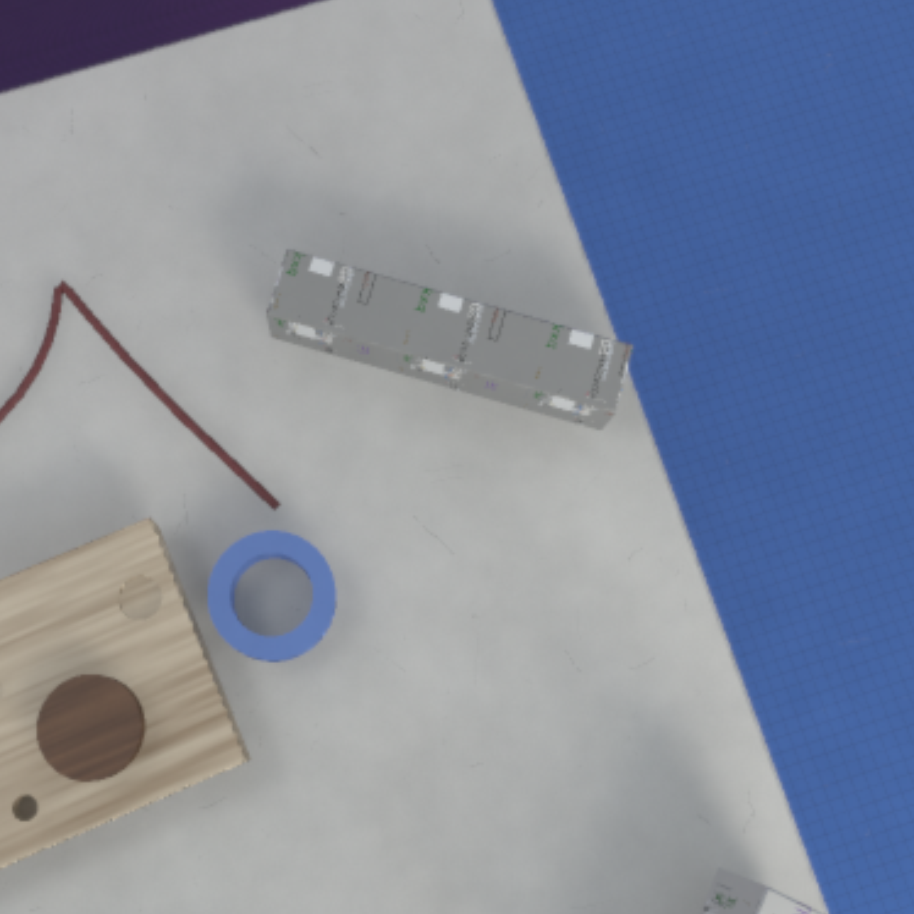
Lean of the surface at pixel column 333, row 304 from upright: 90°
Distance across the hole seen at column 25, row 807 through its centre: 0.9 cm
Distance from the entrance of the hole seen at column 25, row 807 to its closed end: 1.0 cm
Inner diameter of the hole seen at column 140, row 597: 1.7 cm
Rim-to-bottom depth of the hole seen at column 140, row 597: 0.3 cm
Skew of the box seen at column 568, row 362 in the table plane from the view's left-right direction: 15°
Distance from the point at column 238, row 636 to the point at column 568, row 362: 16.5 cm
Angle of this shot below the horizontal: 79°
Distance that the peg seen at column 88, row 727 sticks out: 1.1 cm
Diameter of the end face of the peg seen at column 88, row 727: 3.8 cm
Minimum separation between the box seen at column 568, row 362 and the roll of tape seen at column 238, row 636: 7.7 cm
